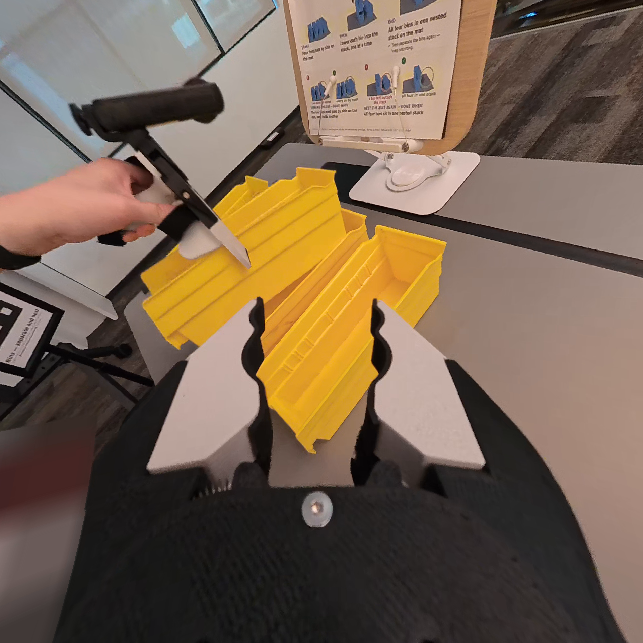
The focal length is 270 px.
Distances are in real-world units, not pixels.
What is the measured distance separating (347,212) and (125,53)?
2.989 meters

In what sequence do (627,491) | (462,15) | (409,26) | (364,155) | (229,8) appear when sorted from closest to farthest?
1. (627,491)
2. (462,15)
3. (409,26)
4. (364,155)
5. (229,8)

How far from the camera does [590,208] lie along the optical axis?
0.372 meters

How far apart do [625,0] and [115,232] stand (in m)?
3.037

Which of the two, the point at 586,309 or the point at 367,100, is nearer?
the point at 586,309

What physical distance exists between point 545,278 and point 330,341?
0.297 meters

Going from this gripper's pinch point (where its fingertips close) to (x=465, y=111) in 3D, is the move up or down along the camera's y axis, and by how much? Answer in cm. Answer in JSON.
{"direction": "up", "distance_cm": 23.9}

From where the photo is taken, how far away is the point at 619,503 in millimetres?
234

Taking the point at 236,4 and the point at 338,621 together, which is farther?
the point at 236,4

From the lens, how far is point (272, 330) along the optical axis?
15.63 inches

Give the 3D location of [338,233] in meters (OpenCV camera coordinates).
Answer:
(0.024, -0.128, 0.393)

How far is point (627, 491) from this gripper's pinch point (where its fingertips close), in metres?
0.325

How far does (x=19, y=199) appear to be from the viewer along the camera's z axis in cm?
22.1

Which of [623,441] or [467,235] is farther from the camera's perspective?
[467,235]

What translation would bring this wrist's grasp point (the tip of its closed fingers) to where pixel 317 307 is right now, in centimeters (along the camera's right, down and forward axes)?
(-0.4, -0.5, 21.5)

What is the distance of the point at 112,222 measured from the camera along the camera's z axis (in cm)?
25.1

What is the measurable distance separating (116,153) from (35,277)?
1.193 m

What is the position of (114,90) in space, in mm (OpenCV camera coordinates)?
(-1650, -1843, 2153)

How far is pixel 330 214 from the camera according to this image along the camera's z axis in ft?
1.213

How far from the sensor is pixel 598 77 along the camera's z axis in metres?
1.424

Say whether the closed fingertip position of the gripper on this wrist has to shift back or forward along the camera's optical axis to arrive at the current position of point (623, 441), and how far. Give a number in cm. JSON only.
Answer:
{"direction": "forward", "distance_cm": 9.8}

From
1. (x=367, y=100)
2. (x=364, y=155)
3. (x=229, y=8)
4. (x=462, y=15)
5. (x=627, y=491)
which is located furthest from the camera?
(x=229, y=8)

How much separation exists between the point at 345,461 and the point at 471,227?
1.327ft

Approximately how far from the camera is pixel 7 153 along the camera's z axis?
6.376 ft

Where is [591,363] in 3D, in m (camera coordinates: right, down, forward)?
(0.290, 0.045, 0.290)

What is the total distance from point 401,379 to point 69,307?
314.4 cm

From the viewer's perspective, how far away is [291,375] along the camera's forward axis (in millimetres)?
384
